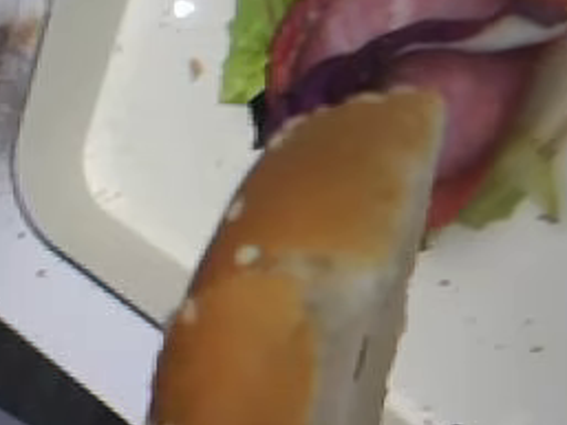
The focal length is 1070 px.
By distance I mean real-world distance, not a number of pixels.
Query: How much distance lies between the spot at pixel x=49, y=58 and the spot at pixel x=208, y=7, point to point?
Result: Approx. 52 mm.
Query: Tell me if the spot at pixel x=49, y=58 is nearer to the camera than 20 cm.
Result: No.
